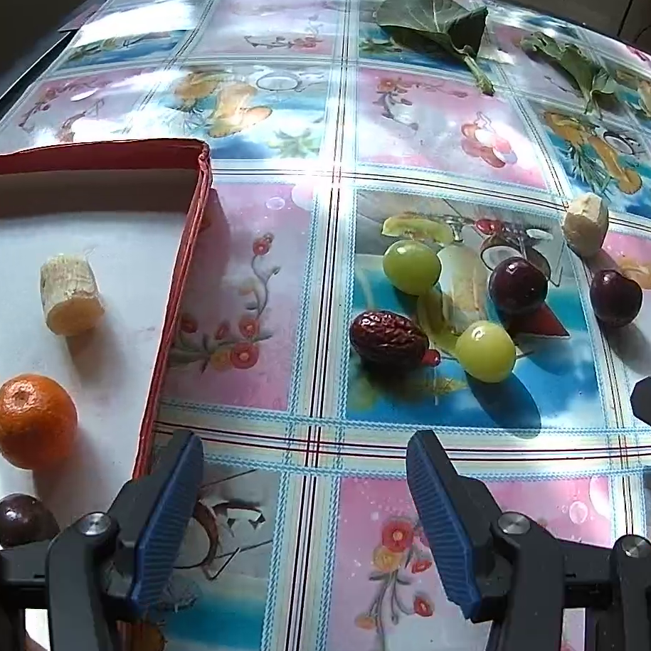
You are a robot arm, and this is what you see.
**Question:** Looking at the gripper camera image, is the red date @ (387, 334) narrower than 1.4 centimetres?
Options: Yes | No
**Answer:** No

**Question:** Which direction, right or left, gets the green grapes @ (485, 348) over to the red date @ (387, 334)?
Options: left | right
**Answer:** left

**Question:** Is the red tray @ (173, 297) to the right of the green grapes @ (485, 348) or to the left of it, in the image?
Options: left | right
**Answer:** left

